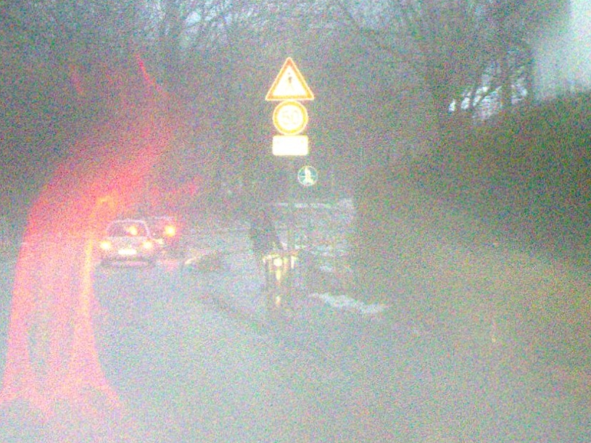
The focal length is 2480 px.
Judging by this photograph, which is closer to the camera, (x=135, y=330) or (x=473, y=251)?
(x=473, y=251)

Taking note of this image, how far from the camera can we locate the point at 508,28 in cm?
4798

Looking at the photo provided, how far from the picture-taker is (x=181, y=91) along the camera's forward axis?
4296cm

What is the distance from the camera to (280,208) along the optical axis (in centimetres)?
4309

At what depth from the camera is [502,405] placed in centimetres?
1799

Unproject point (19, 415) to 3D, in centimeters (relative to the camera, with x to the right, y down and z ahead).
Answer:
(-214, 150, 1916)

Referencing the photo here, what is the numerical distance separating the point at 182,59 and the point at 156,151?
1.65 metres

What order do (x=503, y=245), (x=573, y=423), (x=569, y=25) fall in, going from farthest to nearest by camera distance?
1. (x=569, y=25)
2. (x=503, y=245)
3. (x=573, y=423)

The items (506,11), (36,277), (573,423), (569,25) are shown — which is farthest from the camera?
(36,277)

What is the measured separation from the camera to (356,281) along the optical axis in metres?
43.2

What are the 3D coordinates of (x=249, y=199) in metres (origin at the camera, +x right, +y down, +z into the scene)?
(-0.80, -0.37, 43.13)

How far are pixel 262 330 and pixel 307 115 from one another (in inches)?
149

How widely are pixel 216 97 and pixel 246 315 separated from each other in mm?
3791

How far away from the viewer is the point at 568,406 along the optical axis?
1818 centimetres

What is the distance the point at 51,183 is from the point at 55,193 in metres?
0.35

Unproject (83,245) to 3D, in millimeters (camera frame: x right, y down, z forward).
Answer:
(-5812, 656, 67900)

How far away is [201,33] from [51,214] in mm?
25087

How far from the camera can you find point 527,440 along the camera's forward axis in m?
15.7

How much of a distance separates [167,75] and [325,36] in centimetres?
281

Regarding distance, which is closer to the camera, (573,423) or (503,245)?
(573,423)

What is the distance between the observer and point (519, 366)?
22702mm

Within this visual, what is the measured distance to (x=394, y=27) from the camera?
1689 inches

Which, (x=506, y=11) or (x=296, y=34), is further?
(x=506, y=11)
